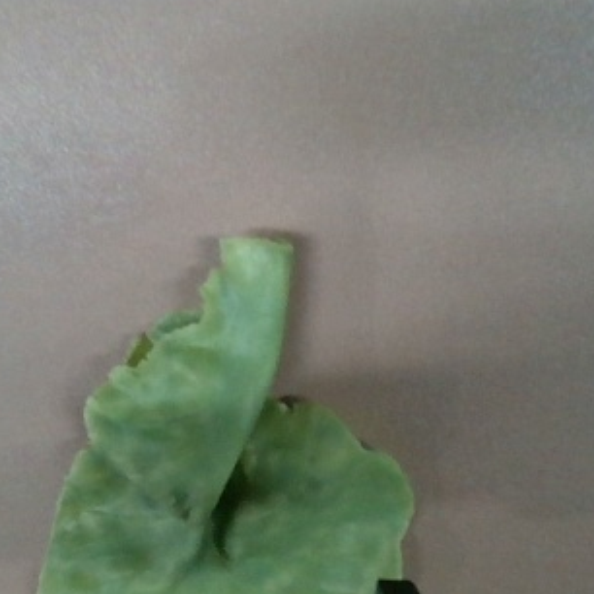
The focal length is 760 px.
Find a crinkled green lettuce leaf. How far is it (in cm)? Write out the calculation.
Pixel: (228, 527)
Endpoints: (86, 448), (400, 536)
Size in the image = √((400 − 86)² + (536 − 448)²) = 326 px
True size ≈ 8.8 cm
Distance = focal length × true size ÷ size in the image = 760 × 8.8 ÷ 326 = 20.5 cm
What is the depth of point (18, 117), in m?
0.189
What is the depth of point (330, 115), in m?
0.180
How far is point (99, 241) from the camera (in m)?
0.196
